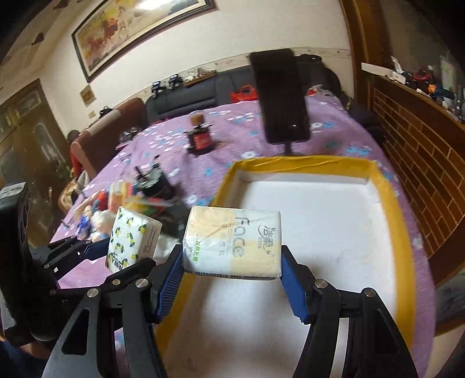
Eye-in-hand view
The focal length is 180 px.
### The yellow-and-white tissue pack near column 228, row 243: how wide?
A) 0.065 metres
B) 0.111 metres
A)

### At what distance from the camera does the yellow-and-white tissue pack near column 228, row 243 appear?
A) 0.112 metres
B) 0.202 metres
C) 0.660 metres
D) 0.365 metres
A)

